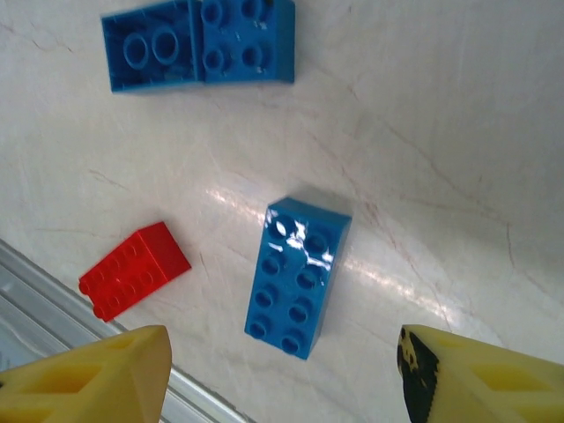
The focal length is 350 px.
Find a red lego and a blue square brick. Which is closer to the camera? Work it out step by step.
Red lego: at (147, 260), depth ≈ 17.7 cm
Blue square brick: at (153, 41), depth ≈ 14.2 cm
Depths: 14.2 < 17.7
Answer: blue square brick
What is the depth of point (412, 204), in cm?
13.6
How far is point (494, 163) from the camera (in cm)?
12.2
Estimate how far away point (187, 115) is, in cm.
16.9
